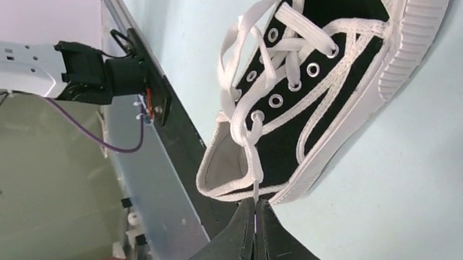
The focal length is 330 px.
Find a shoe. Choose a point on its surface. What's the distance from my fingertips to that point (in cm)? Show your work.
Where the fingertips would meet: pixel (256, 204), depth ≈ 14.9 cm
Shoe: pixel (351, 28), depth ≈ 17.9 cm
Ahead = object depth − fingertip depth = 17.9 − 14.9 = 3.0 cm
Right of the fingertips ≈ 5.2 cm
Down from the fingertips ≈ -9.3 cm
Straight-line distance = √(ahead² + right² + down²) = √(3.0² + 5.2² + (-9.3)²) = 11.1 cm
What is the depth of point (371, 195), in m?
0.247
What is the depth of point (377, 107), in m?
0.214
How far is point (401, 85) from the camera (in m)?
0.202
